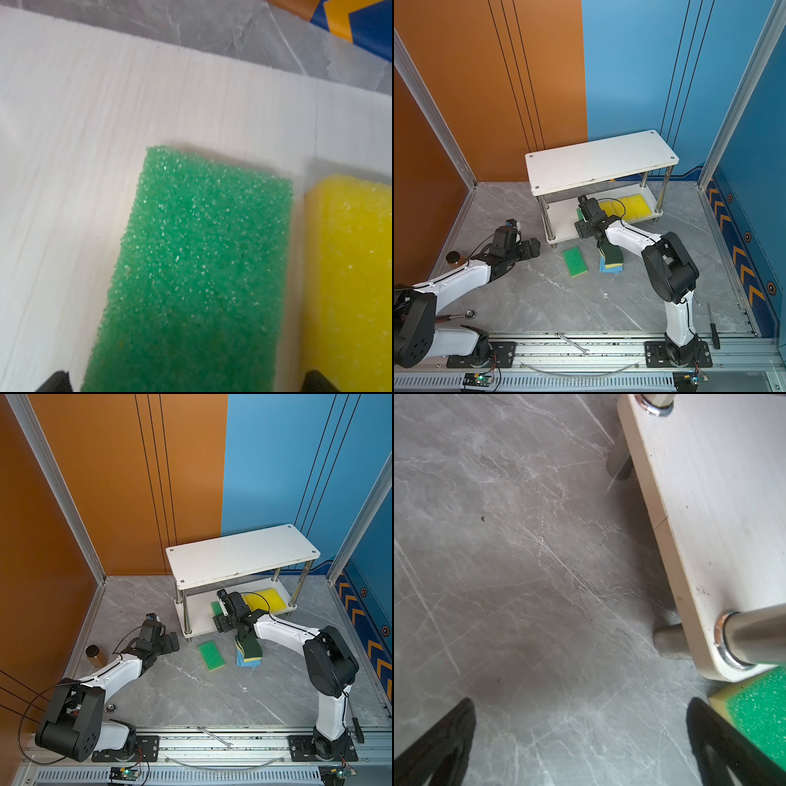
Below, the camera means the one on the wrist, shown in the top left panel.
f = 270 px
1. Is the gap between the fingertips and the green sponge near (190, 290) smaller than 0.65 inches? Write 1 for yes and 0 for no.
0
